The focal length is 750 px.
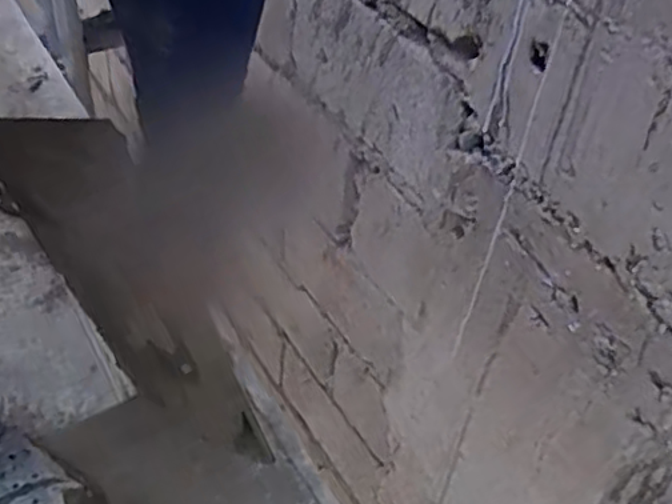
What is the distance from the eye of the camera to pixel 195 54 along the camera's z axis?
1.574 ft

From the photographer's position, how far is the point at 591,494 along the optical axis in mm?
915

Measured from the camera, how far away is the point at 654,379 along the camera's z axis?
30.19 inches

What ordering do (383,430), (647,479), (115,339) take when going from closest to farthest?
1. (115,339)
2. (647,479)
3. (383,430)

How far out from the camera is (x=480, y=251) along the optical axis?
94.5 centimetres

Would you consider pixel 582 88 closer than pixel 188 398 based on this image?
No

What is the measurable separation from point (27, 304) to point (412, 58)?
0.636m

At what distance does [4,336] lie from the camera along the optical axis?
3.329ft

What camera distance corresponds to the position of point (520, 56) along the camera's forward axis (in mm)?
778

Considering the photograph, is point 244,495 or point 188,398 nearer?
point 188,398

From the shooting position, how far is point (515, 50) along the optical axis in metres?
0.779

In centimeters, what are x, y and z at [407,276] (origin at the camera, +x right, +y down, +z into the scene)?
(10.7, 3.7, 112.3)

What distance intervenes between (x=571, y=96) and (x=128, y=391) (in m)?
0.631

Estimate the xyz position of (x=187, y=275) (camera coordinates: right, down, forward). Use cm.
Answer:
(-10.9, 1.7, 54.4)

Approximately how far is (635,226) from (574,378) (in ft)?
0.757

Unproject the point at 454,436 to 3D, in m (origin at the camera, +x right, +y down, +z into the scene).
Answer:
(0.182, 0.286, 1.156)

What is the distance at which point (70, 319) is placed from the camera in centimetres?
103.5

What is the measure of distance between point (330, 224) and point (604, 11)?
68.8 centimetres

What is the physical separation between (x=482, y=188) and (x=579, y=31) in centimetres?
24.6

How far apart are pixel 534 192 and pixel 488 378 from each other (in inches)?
12.12

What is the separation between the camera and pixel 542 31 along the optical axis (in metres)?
0.740

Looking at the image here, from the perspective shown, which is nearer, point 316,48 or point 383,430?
point 316,48

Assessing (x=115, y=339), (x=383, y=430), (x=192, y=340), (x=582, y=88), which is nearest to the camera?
(x=192, y=340)
